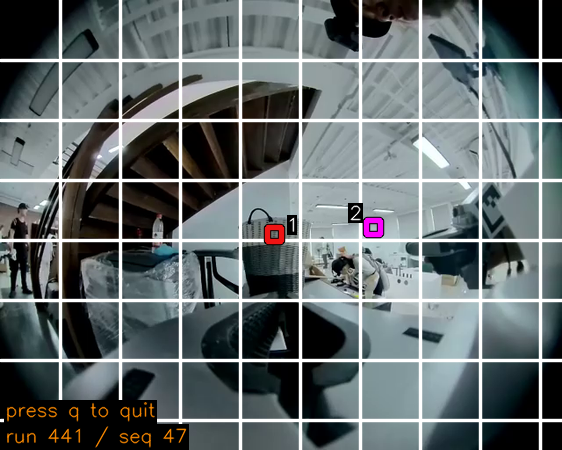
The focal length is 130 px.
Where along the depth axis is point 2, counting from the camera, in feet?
~16.4 ft
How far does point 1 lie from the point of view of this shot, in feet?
~2.1 ft
